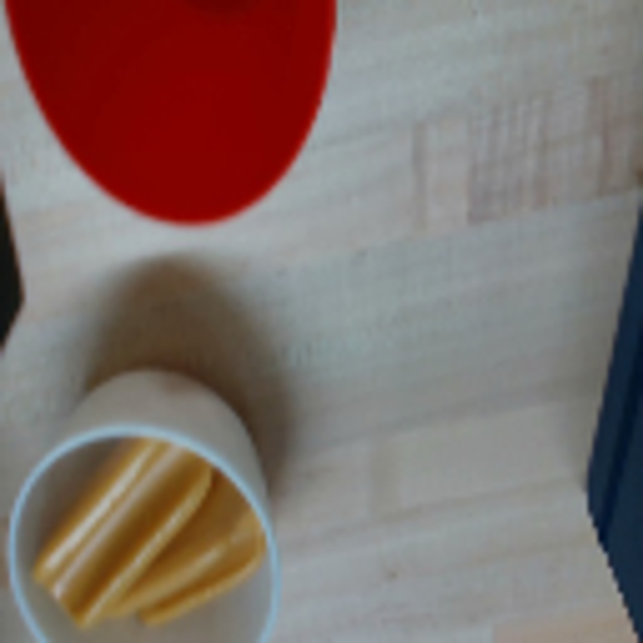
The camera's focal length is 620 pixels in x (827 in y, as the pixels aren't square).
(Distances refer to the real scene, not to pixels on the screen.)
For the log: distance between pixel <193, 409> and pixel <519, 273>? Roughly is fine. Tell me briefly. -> Straight-line distance, pixel <193, 409> to pixel <519, 273>: 13 centimeters.
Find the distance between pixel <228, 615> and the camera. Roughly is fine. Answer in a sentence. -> In camera coordinates, pixel <228, 615> has a depth of 27 centimeters.
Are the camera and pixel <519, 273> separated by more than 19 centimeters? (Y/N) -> Y
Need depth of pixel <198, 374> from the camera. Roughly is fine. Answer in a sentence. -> Relative to the camera, pixel <198, 374> sits at a depth of 26 centimeters.
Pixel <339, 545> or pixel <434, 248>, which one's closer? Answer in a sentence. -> Comparing pixel <434, 248> with pixel <339, 545>, the nearer to the camera is pixel <434, 248>.
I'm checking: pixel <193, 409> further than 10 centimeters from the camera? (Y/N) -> Y
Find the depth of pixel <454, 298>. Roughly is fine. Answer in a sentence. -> Pixel <454, 298> appears at a camera distance of 25 centimeters.
